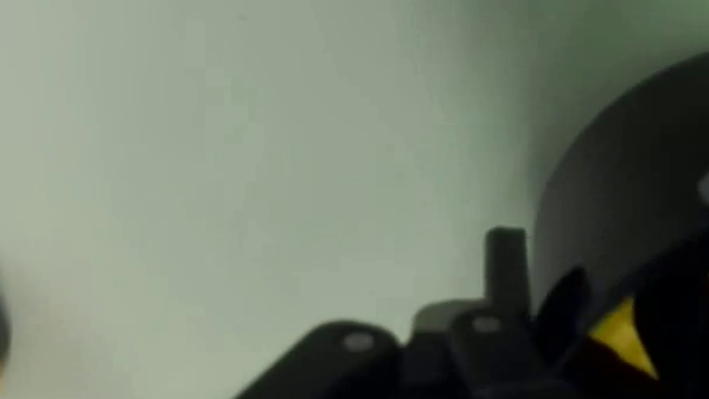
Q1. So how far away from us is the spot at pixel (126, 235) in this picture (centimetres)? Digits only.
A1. 28.0

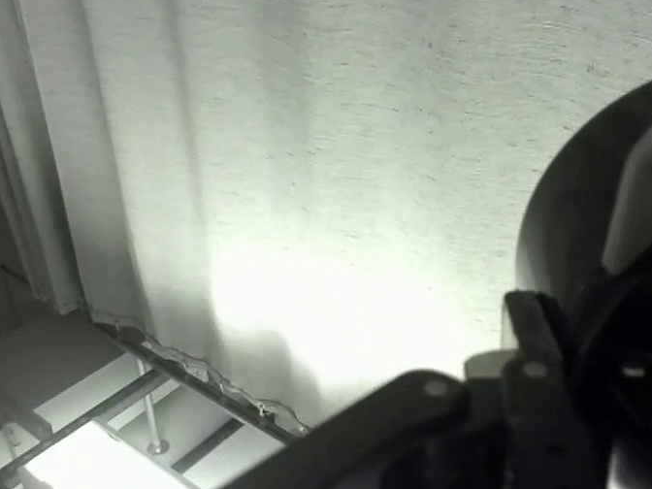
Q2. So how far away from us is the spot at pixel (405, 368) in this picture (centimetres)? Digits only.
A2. 138.1

